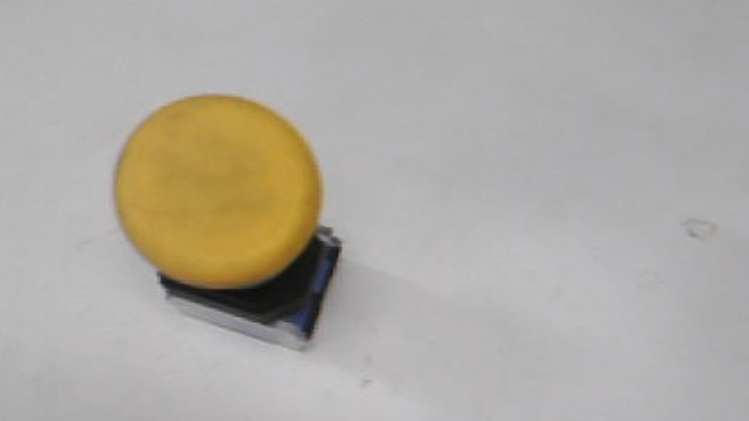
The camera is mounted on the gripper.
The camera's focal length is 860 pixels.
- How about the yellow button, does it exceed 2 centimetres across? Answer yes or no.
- yes
